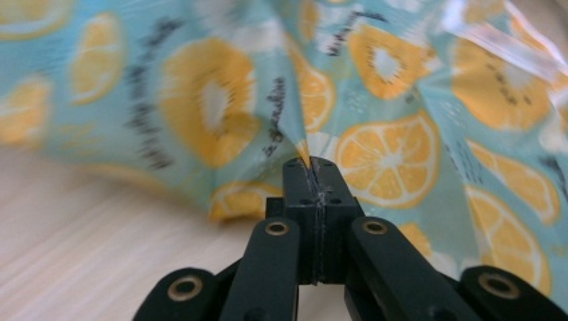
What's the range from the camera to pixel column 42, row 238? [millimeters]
123 millimeters
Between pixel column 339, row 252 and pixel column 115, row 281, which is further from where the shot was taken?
pixel column 115, row 281
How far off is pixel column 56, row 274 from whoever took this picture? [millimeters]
117 millimeters
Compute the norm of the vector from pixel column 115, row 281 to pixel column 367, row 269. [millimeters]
106 millimeters
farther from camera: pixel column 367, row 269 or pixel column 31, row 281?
pixel column 31, row 281
